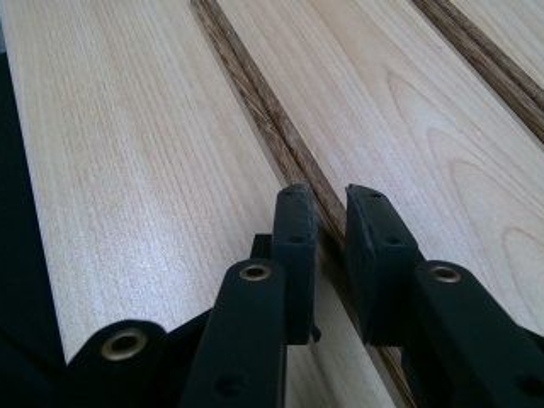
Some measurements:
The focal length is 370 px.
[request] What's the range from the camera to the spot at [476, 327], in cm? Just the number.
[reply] 5.5
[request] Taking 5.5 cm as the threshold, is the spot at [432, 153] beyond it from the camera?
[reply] yes
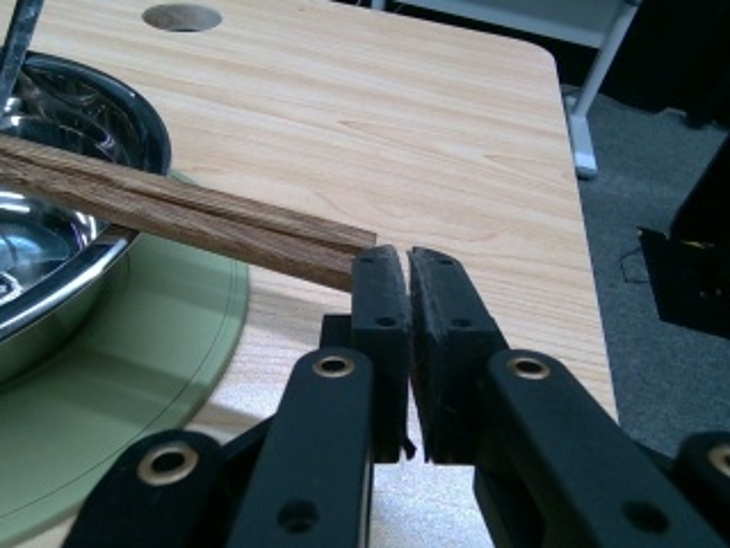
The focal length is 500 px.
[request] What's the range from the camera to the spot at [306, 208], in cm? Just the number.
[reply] 20.6
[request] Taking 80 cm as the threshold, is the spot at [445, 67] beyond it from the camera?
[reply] no
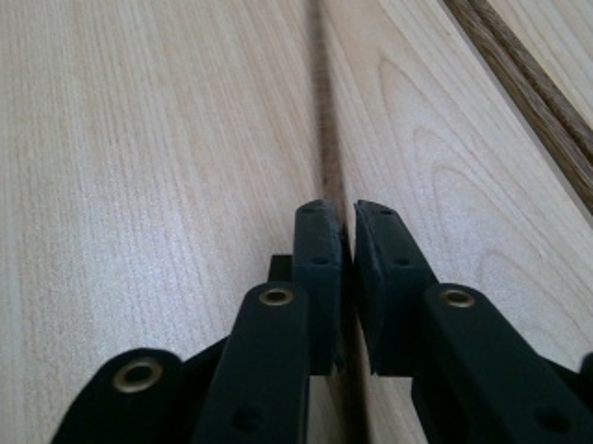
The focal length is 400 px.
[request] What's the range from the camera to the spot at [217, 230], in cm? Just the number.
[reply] 11.7
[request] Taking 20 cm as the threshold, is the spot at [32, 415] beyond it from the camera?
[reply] no
